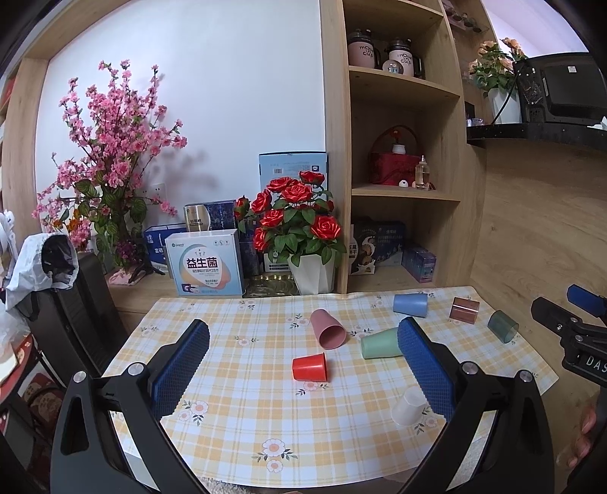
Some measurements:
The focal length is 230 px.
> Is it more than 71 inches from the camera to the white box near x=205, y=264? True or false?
False
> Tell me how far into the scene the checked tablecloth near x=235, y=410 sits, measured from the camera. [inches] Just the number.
14.6
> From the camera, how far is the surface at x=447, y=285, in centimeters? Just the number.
78.2
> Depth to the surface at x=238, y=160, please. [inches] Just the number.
37.3
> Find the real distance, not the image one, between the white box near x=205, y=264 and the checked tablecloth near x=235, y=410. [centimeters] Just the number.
54.9
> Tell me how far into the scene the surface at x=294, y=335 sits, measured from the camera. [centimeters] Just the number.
60.3
